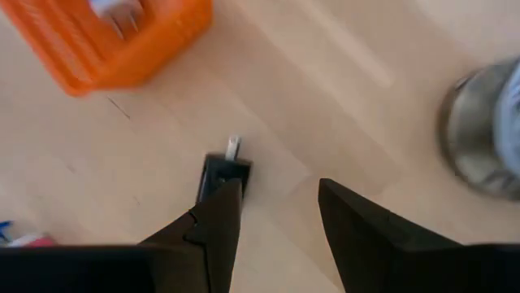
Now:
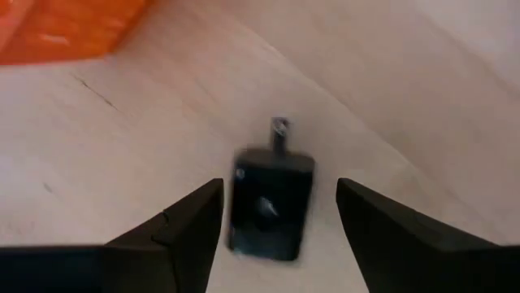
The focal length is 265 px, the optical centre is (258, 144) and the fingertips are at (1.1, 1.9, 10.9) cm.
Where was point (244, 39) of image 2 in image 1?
[217, 85]
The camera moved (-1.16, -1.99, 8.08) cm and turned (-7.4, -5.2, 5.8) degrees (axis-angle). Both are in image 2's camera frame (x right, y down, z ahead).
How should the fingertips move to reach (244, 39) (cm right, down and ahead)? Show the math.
Match in image 1: (217, 85)
Lens distortion: small, but the point shifts too little to triangulate reliably
Depth by eye ≈ 12.0 cm
Right of the camera = (x - centre x) · depth / focal length = (244 - 258) · 12.0 / 265 = -0.6 cm
Down from the camera = (y - centre y) · depth / focal length = (39 - 144) · 12.0 / 265 = -4.8 cm
From the fingertips = (right, down, depth) - fingertips = (-0.6, -4.8, 12.0) - (1.1, 1.9, 10.9) = (-1.7, -6.7, 1.1) cm
If I closed now, would that point be between the fingertips? no
